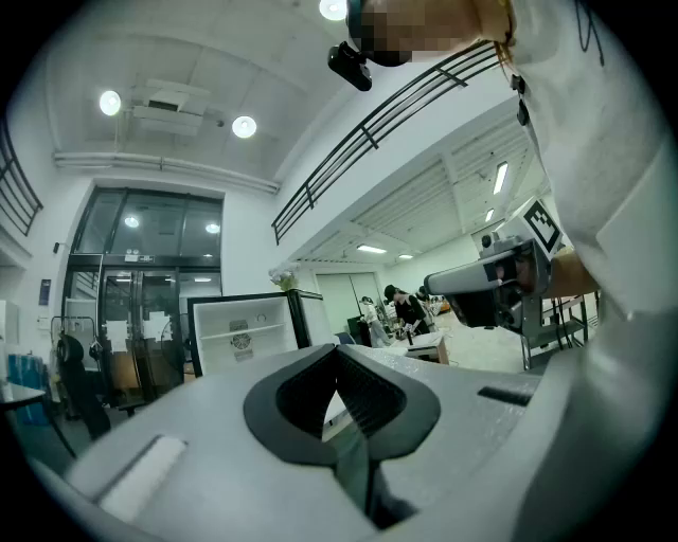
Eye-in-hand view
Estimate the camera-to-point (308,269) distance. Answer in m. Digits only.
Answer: 4.35
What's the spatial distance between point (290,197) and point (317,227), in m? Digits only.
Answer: 1.42
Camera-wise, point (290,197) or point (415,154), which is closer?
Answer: point (415,154)
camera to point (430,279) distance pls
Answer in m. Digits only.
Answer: 0.16
